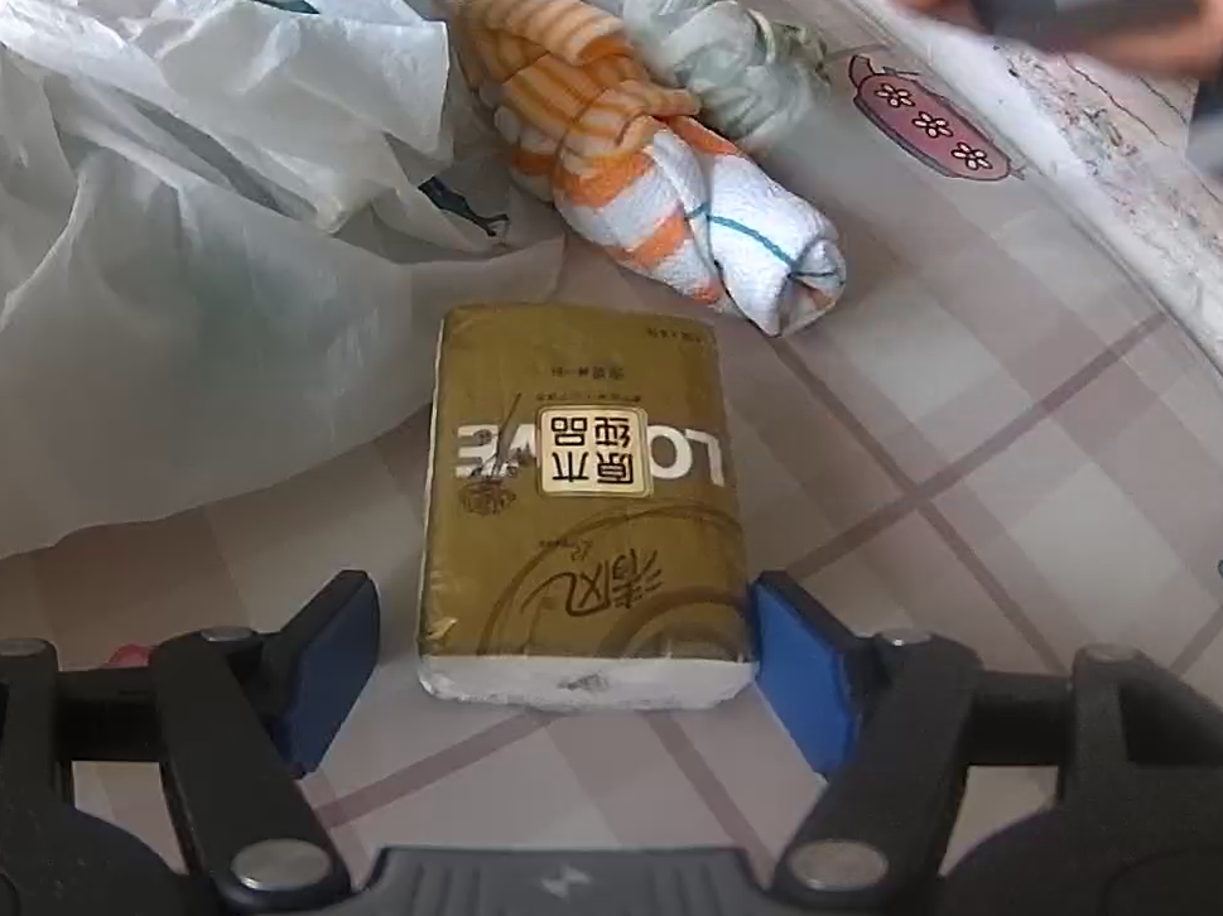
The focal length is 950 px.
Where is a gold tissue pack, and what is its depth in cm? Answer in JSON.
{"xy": [586, 509], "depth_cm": 15.2}
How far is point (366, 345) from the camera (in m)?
0.17
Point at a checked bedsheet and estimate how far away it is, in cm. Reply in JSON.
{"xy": [996, 471], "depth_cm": 20.4}
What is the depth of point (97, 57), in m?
0.14
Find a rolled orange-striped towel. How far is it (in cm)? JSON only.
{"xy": [630, 143], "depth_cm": 20.8}
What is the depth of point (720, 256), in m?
0.21
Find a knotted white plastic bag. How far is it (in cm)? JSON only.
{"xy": [49, 181], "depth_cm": 13.9}
